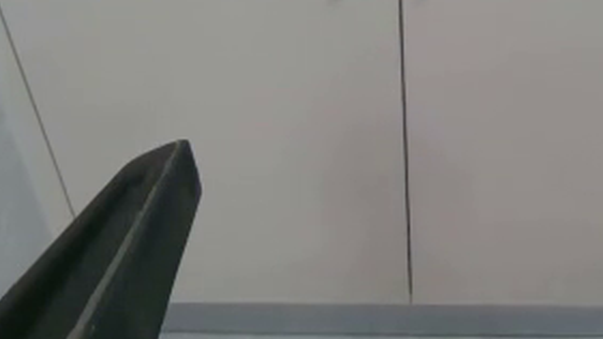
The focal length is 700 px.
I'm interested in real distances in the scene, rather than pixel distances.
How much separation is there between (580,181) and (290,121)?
0.336 m

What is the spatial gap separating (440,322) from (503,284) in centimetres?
14.9

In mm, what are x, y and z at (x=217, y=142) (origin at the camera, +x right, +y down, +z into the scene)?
(-90, -30, 818)

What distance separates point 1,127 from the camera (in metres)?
0.836

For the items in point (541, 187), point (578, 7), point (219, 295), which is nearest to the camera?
point (578, 7)

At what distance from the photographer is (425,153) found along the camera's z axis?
0.780m

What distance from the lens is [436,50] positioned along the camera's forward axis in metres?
0.705

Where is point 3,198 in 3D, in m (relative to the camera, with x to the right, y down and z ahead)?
(-0.328, 0.033, 0.840)

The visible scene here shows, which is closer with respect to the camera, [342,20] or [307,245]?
[342,20]

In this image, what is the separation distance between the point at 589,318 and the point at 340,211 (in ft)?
1.321

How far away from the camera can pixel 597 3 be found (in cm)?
64.7

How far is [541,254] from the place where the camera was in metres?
0.834

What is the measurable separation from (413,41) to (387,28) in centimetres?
2.9

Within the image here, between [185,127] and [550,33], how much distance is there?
410mm

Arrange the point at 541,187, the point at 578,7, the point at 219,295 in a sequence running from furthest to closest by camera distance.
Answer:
the point at 219,295 > the point at 541,187 > the point at 578,7

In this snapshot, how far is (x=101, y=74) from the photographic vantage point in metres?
0.793

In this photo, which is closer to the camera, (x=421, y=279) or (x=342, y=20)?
(x=342, y=20)

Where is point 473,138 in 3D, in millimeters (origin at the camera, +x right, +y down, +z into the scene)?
(192, -35, 756)

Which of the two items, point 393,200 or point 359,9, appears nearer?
point 359,9

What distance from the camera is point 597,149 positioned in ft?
2.416

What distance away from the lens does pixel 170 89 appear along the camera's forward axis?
78.8 cm

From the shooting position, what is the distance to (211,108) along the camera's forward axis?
2.602 feet

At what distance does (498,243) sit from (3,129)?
0.589 meters
